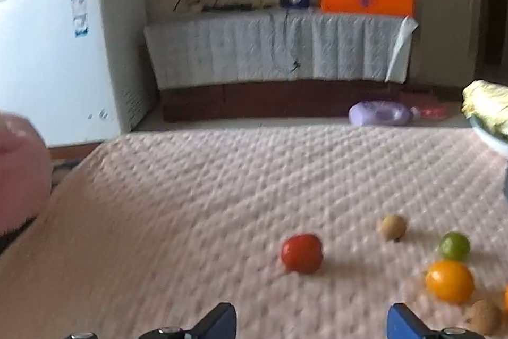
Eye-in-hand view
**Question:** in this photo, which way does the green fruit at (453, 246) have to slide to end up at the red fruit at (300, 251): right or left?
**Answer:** left

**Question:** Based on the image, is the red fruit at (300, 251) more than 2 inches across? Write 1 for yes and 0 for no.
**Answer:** 0

